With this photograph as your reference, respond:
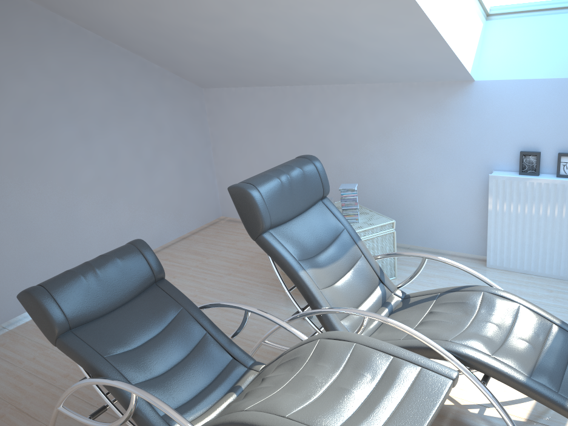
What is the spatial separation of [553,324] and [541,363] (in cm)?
33

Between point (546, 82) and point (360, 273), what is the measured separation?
2.01 meters

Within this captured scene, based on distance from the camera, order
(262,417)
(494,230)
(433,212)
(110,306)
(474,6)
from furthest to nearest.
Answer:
(433,212), (494,230), (474,6), (110,306), (262,417)

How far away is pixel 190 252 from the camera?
5425 millimetres

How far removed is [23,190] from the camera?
4.32m

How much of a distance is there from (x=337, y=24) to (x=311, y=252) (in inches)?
62.0

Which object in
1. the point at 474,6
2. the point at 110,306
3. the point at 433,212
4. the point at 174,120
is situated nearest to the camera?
the point at 110,306

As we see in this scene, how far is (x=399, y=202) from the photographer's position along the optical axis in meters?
4.86

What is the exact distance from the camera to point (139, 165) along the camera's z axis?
5.23 m

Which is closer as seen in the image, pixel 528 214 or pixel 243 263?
pixel 528 214

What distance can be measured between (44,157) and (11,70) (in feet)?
2.31

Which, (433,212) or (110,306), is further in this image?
(433,212)

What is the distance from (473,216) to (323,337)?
2.53 meters

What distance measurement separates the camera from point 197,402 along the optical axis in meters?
2.62

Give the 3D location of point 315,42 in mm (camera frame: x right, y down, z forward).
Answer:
(232, -1257, 3971)

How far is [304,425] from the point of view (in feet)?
6.18

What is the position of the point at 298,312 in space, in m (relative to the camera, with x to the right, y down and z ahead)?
(0.08, 0.56, 3.03)

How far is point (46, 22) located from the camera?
4.33 metres

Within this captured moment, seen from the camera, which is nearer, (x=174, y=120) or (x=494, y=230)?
(x=494, y=230)

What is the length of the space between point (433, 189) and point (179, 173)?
2611 millimetres

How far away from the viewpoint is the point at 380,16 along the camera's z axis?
11.1ft

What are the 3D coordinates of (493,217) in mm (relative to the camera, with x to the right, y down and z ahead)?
(1669, 39, 4276)

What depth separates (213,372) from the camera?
2778 mm
